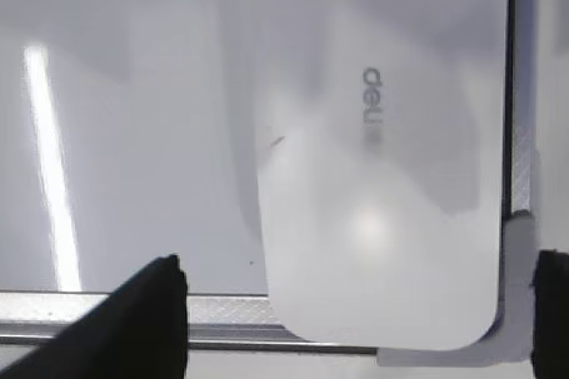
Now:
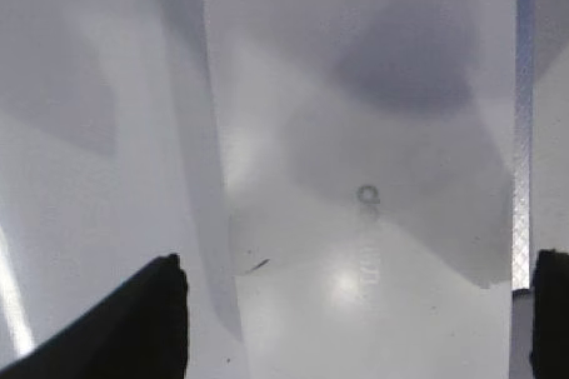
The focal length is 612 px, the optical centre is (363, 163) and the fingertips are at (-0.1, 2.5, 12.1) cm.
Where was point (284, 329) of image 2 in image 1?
[296, 210]
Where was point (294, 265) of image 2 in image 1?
[305, 142]
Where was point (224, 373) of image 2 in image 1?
[247, 274]
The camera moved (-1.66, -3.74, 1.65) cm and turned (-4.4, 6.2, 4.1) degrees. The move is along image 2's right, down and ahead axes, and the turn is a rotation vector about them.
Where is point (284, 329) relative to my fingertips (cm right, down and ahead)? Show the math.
Same point in image 1: (296, 210)
Lens distortion: small
Without the rotation = (296, 210) rotated by (4.4, -6.2, -4.1) degrees = (230, 170)
Shift in y = 170 - 329 = -159 px
Pixels from centre = 170 - 163 = 7 px
Depth = (focal length * move down - pixels from centre * move ahead) / shift = (612 * (-3.74) - 7 * 1.65) / (-159) = (-2288.88 - 11.55) / (-159) = -2300.43 / (-159) = 14.5 cm
Right of the camera = (x - centre x) * depth / focal length = (284 - 363) * 14.5 / 612 = -1.9 cm
Down from the camera = (y - centre y) * depth / focal length = (329 - 163) * 14.5 / 612 = 3.9 cm
Offset = (right, down, depth) - fingertips = (-1.9, 3.9, 14.5) - (-0.1, 2.5, 12.1) = (-1.8, 1.4, 2.4) cm
Between the fingers? no
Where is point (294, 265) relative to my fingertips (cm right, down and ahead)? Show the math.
Same point in image 1: (305, 142)
Lens distortion: small
Without the rotation = (305, 142) rotated by (4.4, -6.2, -4.1) degrees = (234, 101)
Shift in y = 101 - 265 = -164 px
Pixels from centre = 101 - 163 = -62 px
Depth = (focal length * move down - pixels from centre * move ahead) / shift = (612 * (-3.74) - (-62) * 1.65) / (-164) = (-2288.88 - (-102.3)) / (-164) = -2186.58 / (-164) = 13.3 cm
Right of the camera = (x - centre x) * depth / focal length = (294 - 363) * 13.3 / 612 = -1.5 cm
Down from the camera = (y - centre y) * depth / focal length = (265 - 163) * 13.3 / 612 = 2.2 cm
Offset = (right, down, depth) - fingertips = (-1.5, 2.2, 13.3) - (-0.1, 2.5, 12.1) = (-1.4, -0.3, 1.2) cm
Between the fingers? maybe
